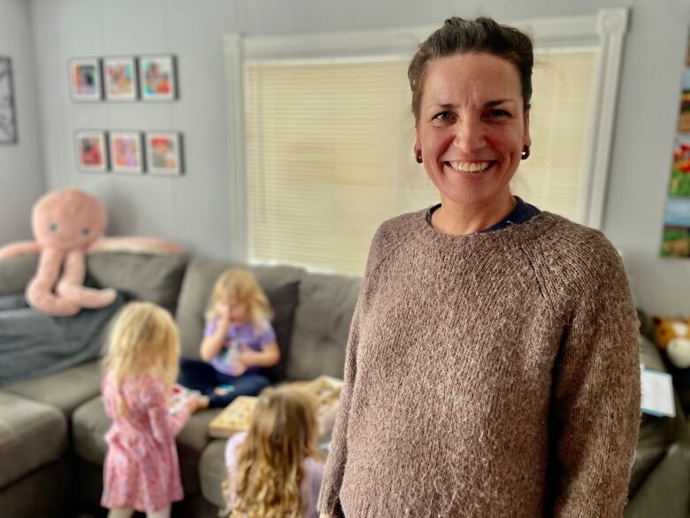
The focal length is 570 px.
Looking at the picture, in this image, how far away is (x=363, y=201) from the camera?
273 centimetres

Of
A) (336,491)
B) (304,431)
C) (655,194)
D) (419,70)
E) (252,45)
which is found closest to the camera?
(419,70)

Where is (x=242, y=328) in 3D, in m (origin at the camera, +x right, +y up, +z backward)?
(-0.43, -0.29, -2.38)

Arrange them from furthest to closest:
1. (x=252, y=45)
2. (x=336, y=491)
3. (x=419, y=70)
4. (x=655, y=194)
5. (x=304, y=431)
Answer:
(x=252, y=45) → (x=655, y=194) → (x=304, y=431) → (x=336, y=491) → (x=419, y=70)

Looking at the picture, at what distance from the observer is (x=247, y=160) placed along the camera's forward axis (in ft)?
9.65

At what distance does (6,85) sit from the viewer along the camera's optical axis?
3.26 m

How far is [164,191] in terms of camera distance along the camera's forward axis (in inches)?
124

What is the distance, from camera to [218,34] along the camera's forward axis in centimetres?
284

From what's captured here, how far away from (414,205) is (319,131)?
599 millimetres

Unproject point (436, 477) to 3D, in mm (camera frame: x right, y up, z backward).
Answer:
(129, -307, -795)

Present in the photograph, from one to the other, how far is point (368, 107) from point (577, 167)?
0.95 m

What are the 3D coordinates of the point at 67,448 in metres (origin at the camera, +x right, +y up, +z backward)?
(-1.07, -0.73, -2.18)

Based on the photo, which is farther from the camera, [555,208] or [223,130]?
[223,130]

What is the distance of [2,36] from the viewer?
10.6 ft

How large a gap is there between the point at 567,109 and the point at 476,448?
6.26 feet

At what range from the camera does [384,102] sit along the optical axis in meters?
2.58

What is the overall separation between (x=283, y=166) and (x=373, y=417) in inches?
84.7

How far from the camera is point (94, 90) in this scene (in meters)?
3.21

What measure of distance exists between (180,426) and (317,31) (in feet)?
6.03

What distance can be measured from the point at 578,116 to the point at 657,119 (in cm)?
29

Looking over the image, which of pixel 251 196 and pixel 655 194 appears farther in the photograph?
pixel 251 196

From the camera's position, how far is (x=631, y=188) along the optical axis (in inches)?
89.8
